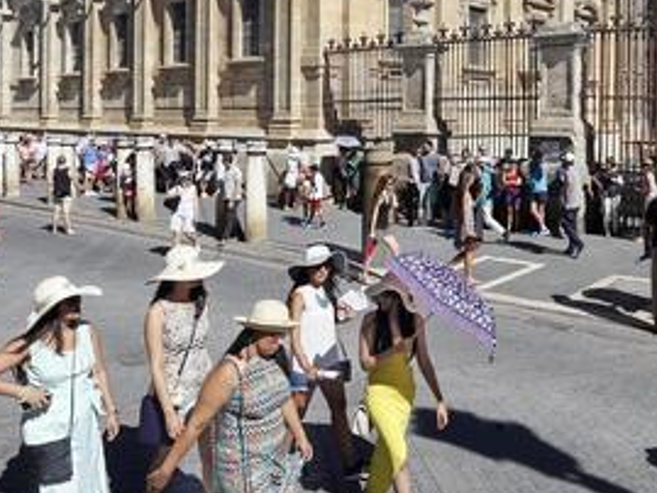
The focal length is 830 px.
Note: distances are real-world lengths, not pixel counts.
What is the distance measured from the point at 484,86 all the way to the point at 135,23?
11.6 meters

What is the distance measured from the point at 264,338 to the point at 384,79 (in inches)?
643

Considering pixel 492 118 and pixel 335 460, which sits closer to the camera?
pixel 335 460

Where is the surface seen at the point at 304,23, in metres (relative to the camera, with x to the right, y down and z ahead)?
(-0.55, -5.38, 20.02)

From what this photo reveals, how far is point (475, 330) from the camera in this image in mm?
3894

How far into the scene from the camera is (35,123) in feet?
112

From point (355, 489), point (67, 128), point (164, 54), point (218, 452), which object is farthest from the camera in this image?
point (67, 128)

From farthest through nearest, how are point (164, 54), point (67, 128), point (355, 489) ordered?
point (67, 128)
point (164, 54)
point (355, 489)

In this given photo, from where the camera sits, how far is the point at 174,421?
4.16 meters

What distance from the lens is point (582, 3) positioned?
2745cm

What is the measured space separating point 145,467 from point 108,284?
626 cm

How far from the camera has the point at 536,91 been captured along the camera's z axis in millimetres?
16517

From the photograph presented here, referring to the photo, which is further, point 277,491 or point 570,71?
point 570,71

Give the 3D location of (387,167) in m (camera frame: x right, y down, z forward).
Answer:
(0.86, -1.14, 11.88)

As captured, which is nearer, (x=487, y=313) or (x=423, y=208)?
(x=487, y=313)

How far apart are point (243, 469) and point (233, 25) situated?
20181mm

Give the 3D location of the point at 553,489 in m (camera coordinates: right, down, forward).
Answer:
(1.25, 1.35, 4.53)

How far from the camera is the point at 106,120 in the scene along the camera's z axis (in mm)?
28883

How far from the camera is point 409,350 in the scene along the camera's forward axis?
164 inches

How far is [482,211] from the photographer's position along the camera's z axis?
14.2 meters

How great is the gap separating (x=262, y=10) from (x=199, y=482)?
58.4 ft

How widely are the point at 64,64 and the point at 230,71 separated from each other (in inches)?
456

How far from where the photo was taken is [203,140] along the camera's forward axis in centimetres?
2312
